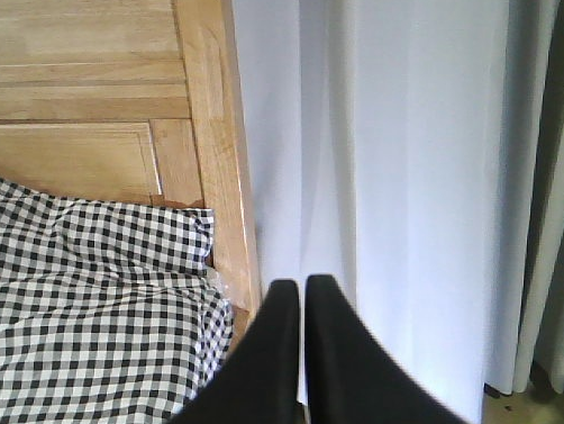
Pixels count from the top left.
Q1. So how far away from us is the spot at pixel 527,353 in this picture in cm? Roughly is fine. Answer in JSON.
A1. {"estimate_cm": 118}

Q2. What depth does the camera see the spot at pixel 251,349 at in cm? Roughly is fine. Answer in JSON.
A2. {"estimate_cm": 9}

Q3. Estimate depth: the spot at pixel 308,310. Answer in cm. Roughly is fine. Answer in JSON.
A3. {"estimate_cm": 10}

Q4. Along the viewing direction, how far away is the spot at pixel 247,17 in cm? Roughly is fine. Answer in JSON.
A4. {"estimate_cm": 85}

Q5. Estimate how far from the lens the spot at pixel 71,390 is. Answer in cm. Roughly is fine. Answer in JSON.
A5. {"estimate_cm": 67}

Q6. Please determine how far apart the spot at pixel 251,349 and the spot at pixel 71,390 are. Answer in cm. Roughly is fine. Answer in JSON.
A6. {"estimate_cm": 66}

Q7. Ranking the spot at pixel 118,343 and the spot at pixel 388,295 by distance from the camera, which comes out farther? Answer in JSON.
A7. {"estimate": "spot at pixel 388,295"}

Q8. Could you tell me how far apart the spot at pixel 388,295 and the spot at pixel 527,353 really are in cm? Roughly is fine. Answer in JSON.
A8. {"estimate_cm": 42}

